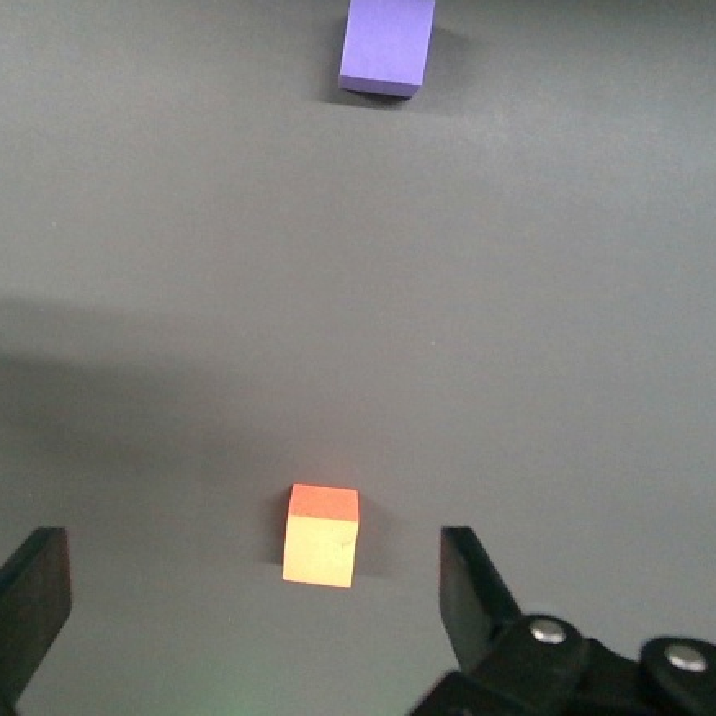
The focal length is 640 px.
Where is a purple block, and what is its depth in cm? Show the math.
Position in the image: (389, 25)
Edges: (344, 38), (427, 50)
Apparent span = √((427 − 344)² + (50 − 38)²) = 84 px
Actual span ≈ 6.1 cm
Distance = focal length × actual span ÷ apparent span = 640 × 6.1 ÷ 84 = 46.5 cm
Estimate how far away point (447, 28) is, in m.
0.509
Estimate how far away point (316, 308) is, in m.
0.560
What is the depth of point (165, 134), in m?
0.543
